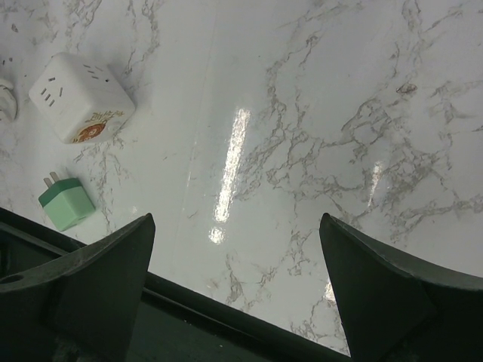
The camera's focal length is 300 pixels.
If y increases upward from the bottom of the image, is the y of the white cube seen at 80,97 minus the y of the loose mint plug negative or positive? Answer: positive
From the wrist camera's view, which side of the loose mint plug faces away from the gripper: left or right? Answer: left
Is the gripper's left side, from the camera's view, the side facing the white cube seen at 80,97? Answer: yes
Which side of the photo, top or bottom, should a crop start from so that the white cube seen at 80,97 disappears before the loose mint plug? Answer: top
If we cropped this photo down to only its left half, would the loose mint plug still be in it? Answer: yes
